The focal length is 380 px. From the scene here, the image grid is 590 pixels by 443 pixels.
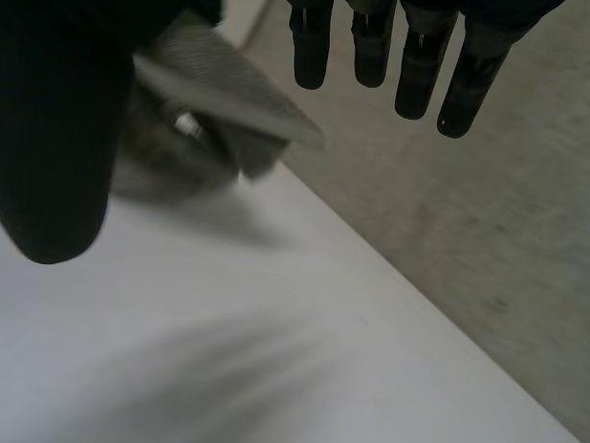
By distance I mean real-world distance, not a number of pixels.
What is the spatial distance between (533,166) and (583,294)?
0.655 ft

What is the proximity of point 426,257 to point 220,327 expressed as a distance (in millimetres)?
464

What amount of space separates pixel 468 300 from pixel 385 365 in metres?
0.299

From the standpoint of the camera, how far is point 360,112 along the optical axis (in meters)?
0.741

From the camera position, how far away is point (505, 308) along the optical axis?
590mm

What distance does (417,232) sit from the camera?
674 millimetres

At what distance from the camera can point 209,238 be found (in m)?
0.399

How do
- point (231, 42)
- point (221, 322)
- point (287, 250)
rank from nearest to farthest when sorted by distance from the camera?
point (221, 322), point (287, 250), point (231, 42)

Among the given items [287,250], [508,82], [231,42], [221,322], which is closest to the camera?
[221,322]

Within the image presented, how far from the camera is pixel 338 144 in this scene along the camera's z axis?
769 millimetres

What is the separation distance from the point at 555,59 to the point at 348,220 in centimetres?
41.9

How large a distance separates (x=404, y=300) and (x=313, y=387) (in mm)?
316

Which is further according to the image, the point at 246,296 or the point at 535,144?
the point at 535,144

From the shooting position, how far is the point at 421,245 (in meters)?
0.669

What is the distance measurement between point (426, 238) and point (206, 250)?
0.429m

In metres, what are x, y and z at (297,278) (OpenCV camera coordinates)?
(0.003, 0.067, 0.439)

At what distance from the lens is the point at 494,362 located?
59.5 centimetres

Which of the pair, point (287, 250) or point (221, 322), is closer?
point (221, 322)

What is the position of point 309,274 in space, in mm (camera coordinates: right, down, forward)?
(18, 65, 465)

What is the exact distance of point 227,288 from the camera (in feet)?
1.143

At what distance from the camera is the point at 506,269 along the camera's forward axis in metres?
0.592

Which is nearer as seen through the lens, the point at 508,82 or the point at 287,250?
the point at 287,250

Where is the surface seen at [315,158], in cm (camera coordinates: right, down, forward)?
(4.3, -13.3, 79.9)
